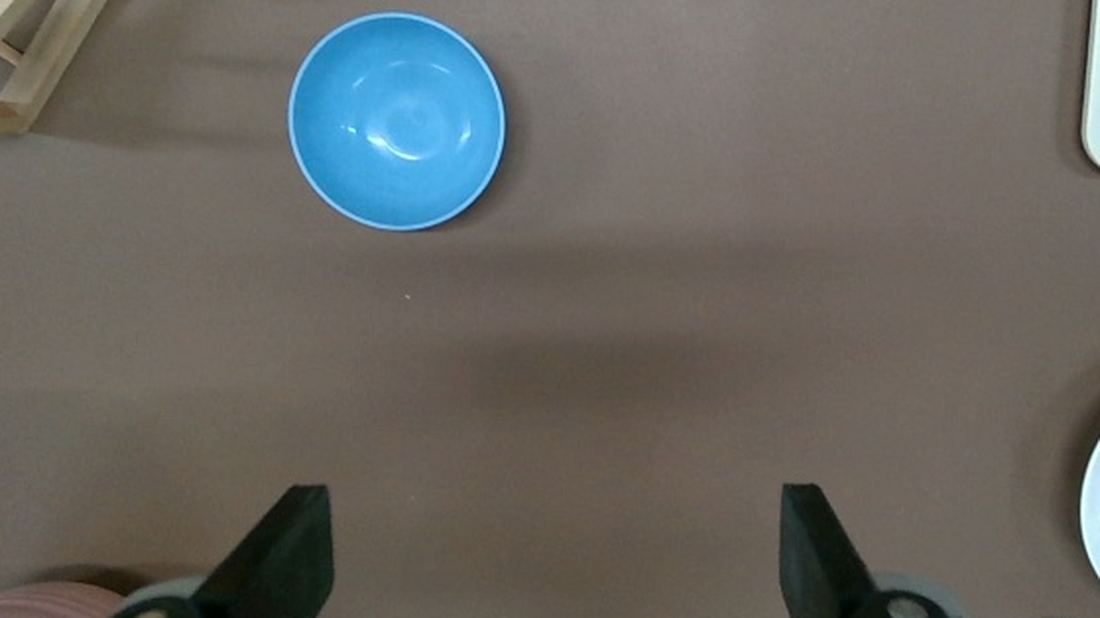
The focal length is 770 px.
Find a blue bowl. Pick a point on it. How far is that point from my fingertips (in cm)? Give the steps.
Where the fingertips would meet: pixel (558, 501), depth: about 16.4 cm
Blue bowl: pixel (396, 107), depth: about 51.0 cm
Ahead = object depth - fingertip depth = 51.0 - 16.4 = 34.6 cm
Right of the fingertips: about -13.0 cm
Down from the fingertips: about -13.3 cm
Straight-line distance = sqrt(ahead^2 + right^2 + down^2) = sqrt(34.6^2 + (-13.0)^2 + (-13.3)^2) = 39.3 cm
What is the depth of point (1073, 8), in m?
0.517
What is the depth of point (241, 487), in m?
0.560
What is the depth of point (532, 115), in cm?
52.4
